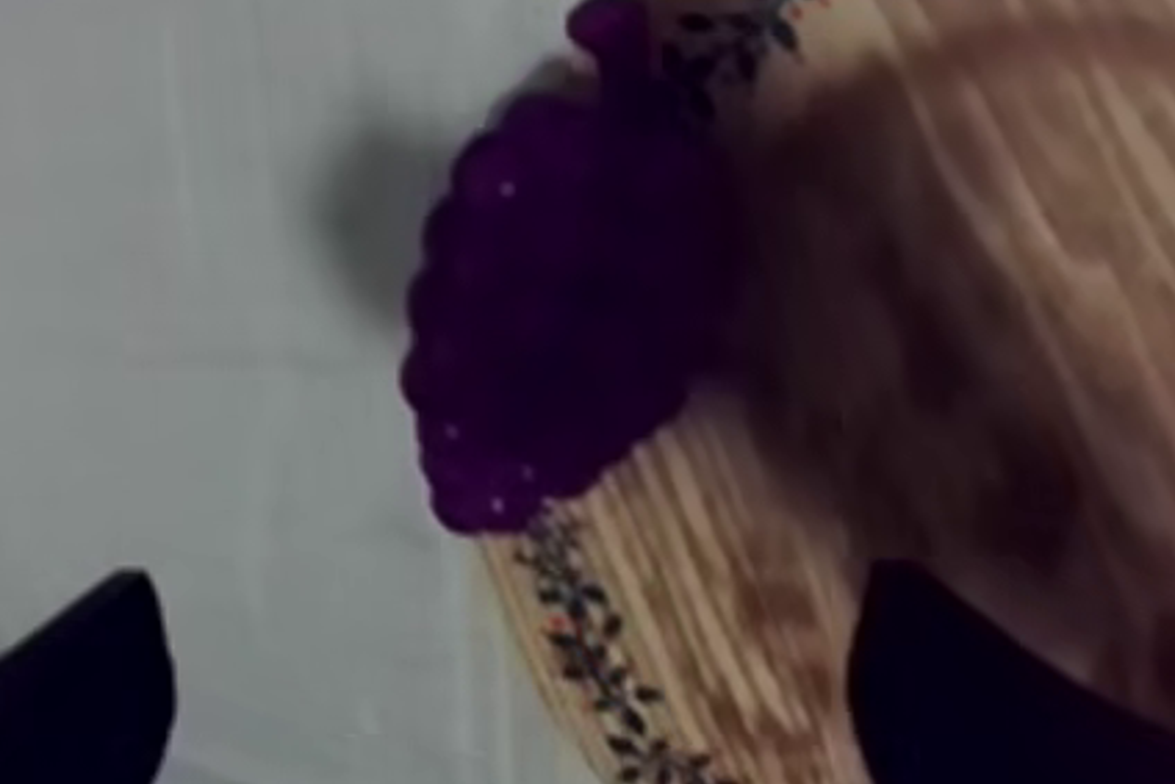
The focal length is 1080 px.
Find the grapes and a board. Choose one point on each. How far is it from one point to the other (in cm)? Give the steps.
Grapes: pixel (561, 333), depth ~ 21.1 cm
Board: pixel (1087, 264), depth ~ 21.6 cm
Gap in the image plane ~ 11.7 cm
Depth gap = 21.6 - 21.1 = 0.5 cm
Straight-line distance = sqrt(gap in the image plane**2 + depth gap**2) = sqrt(11.7**2 + 0.5**2) = 11.7 cm
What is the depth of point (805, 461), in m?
0.26
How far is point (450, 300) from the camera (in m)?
0.22
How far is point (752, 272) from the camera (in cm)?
24.5
